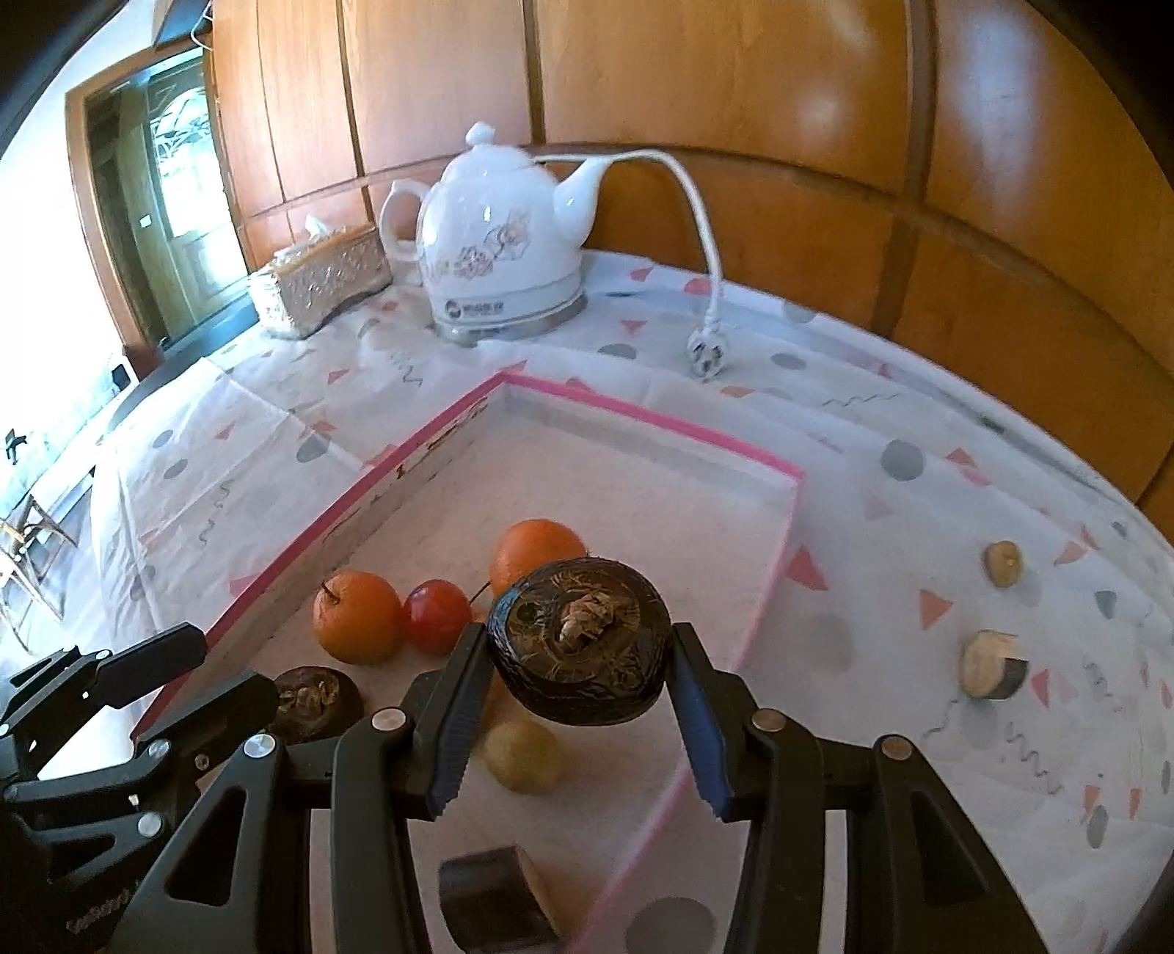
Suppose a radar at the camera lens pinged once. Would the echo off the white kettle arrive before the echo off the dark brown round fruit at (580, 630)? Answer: no
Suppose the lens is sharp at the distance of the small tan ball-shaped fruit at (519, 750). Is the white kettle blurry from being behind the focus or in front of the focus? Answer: behind the focus
